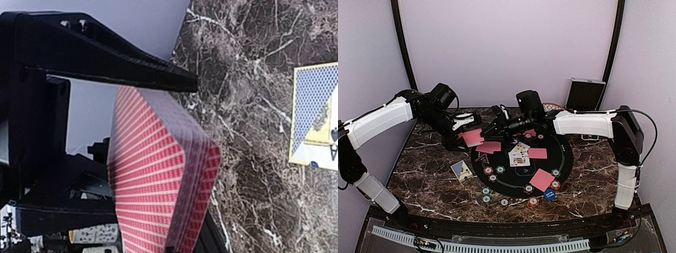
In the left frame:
> Not the pixel distance, the real one: how far is pixel (90, 52) from the deck at (200, 168)?
A. 13 centimetres
B. 6 centimetres
B
> So how far away from us is the deck at (200, 168) in this picture?
A. 9 centimetres
B. 17 centimetres
A
> Does pixel (234, 57) sit beyond the 30 centimetres mark from the camera?
A. Yes
B. No
A
> Find the distance between pixel (210, 100) and pixel (193, 111).
A. 5 centimetres
B. 7 centimetres
A
> Camera-to-pixel (1, 104) range?
A. 9 centimetres
B. 12 centimetres
B
> Distance of pixel (210, 100) from the lens?
A. 46 centimetres
B. 21 centimetres
A
> what is distance of pixel (195, 18) to the camera
A. 93 centimetres
B. 167 centimetres
C. 300 centimetres
D. 52 centimetres
D
> Am I right that pixel (122, 81) is closer to the camera than pixel (193, 111), or not?
A. Yes
B. No
A
